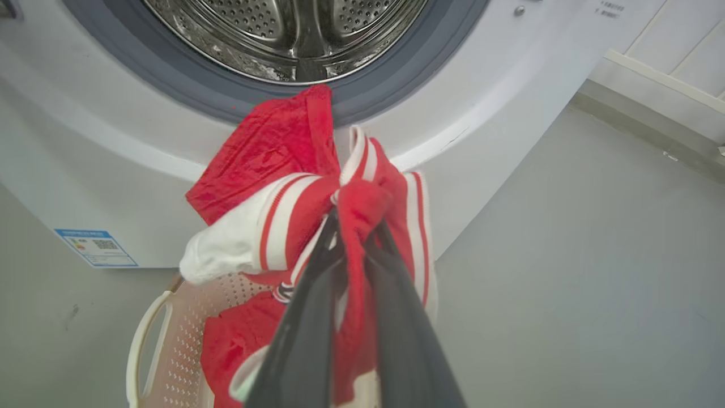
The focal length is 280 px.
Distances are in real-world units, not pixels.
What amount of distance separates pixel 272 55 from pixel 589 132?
1256 millimetres

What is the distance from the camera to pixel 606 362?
0.504 metres

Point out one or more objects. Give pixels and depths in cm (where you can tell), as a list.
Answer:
- bunched striped fabric [289,215]
- plain red garment [226,346]: 36.1 cm
- basket [141,335]: 26.7 cm

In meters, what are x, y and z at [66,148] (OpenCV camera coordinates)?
(-0.290, -0.046, 0.260)

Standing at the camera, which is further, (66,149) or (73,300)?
(73,300)

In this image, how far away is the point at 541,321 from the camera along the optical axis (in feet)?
1.778

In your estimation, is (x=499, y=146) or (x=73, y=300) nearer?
(x=499, y=146)

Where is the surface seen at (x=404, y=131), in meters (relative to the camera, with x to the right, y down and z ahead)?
(0.049, -0.072, 0.318)

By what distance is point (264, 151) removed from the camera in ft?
0.951

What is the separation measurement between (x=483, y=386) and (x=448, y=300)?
0.147 m

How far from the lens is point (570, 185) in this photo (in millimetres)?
861

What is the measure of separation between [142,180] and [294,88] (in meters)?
0.200

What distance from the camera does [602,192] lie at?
33.91 inches

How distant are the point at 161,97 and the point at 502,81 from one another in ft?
1.089

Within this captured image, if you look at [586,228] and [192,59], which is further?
[586,228]

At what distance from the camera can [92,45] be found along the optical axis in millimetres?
216

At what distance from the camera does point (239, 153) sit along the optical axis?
0.290 meters

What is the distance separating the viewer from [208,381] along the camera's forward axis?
0.350 meters
